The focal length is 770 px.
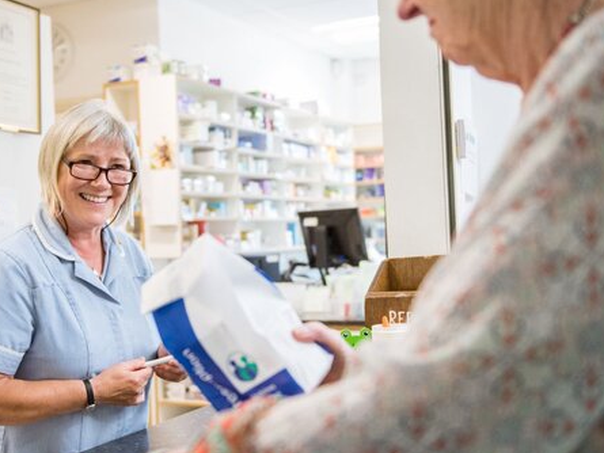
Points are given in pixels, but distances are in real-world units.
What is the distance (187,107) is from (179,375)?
17.2ft

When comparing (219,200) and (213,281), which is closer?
(213,281)

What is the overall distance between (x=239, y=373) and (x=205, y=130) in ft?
20.9

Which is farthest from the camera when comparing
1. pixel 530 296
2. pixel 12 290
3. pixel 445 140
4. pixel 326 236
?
pixel 326 236

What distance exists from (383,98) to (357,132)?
8.86 meters

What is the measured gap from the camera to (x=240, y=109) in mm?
8435

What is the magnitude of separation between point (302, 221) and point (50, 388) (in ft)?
12.7

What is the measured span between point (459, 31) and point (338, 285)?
2.88m

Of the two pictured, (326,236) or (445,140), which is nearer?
(445,140)

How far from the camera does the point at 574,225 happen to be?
591mm

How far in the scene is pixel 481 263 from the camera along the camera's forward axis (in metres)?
0.61

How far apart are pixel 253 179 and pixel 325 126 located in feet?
7.76

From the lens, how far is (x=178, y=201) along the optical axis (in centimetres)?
677

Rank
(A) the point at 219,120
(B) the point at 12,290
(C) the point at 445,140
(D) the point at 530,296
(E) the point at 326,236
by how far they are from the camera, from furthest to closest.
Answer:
(A) the point at 219,120 → (E) the point at 326,236 → (C) the point at 445,140 → (B) the point at 12,290 → (D) the point at 530,296

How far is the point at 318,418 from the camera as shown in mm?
630

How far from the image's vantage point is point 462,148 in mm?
2750

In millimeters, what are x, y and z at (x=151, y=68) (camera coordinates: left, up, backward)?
(1346, 1413, -6831)

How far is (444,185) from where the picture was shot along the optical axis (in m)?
2.75

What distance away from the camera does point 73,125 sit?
204cm

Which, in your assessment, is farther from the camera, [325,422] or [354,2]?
[354,2]

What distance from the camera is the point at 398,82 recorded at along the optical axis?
279 cm

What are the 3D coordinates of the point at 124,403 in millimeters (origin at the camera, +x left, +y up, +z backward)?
(437, -436, -1867)

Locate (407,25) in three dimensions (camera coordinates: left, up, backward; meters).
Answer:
(-0.37, 0.71, -2.78)
